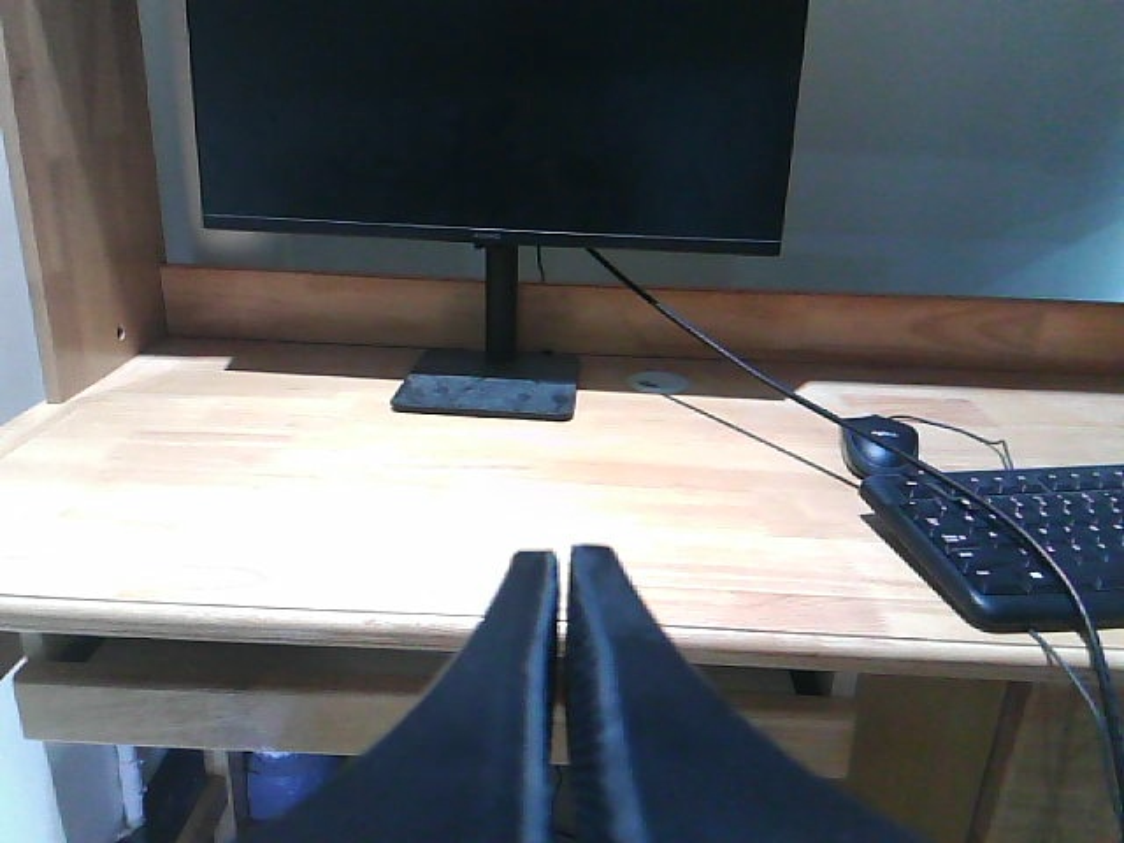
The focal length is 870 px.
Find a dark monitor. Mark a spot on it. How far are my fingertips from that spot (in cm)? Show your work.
Where the fingertips would meet: pixel (562, 609), depth ~ 12.0 cm
Dark monitor: pixel (499, 115), depth ~ 80.6 cm
Ahead = object depth - fingertip depth = 80.6 - 12.0 = 68.6 cm
Right of the fingertips ~ -5.8 cm
Down from the fingertips ~ -28.7 cm
Straight-line distance = sqrt(ahead**2 + right**2 + down**2) = sqrt(68.6**2 + (-5.8)**2 + (-28.7)**2) = 74.6 cm
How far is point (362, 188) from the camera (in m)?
0.83
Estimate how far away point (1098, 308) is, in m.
1.01
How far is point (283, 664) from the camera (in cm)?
54.7
